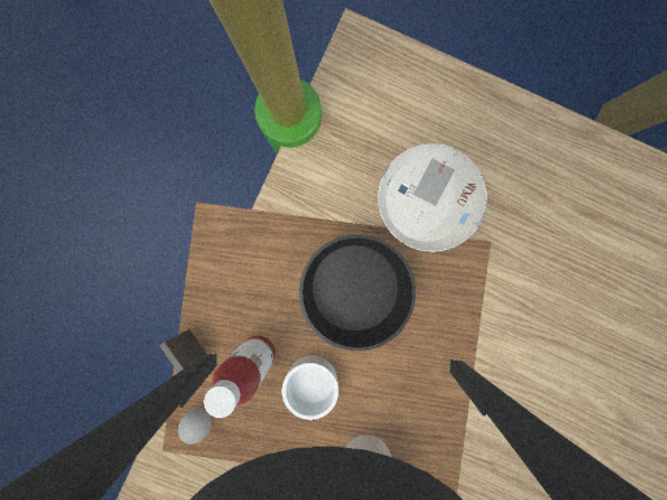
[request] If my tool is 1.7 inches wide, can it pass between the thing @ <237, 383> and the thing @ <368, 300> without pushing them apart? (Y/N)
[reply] Y.
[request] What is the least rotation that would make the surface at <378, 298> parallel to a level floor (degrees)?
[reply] 0°.
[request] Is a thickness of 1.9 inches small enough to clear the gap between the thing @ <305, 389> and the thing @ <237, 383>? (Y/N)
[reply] N.
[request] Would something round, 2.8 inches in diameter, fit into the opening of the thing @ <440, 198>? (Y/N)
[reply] Y.
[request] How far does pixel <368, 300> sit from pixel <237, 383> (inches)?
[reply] 7.4 inches.
